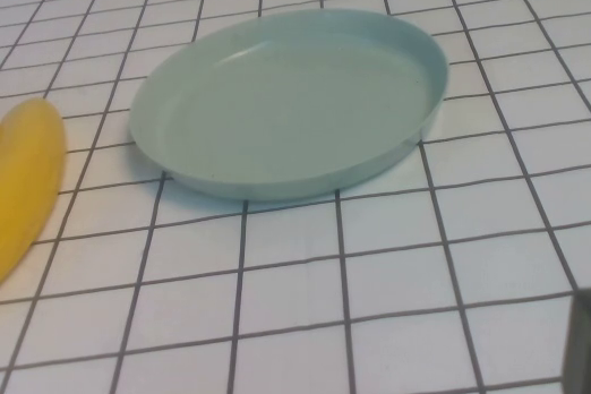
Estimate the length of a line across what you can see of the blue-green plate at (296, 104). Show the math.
Actual size ~ 18.3 cm
Edges: (130, 128), (446, 83)
Apparent size = sqrt((446 - 130)**2 + (128 - 83)**2) = 319 px
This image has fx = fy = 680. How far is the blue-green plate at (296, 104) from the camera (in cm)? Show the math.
Distance from the camera = focal length * actual size / apparent size = 680 * 18.3 / 319 = 39.0 cm
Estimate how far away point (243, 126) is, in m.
0.409
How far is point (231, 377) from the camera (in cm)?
28.1
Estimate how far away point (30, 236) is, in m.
0.345
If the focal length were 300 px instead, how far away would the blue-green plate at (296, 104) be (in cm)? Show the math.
Distance from the camera = focal length * actual size / apparent size = 300 * 18.3 / 319 = 17.2 cm
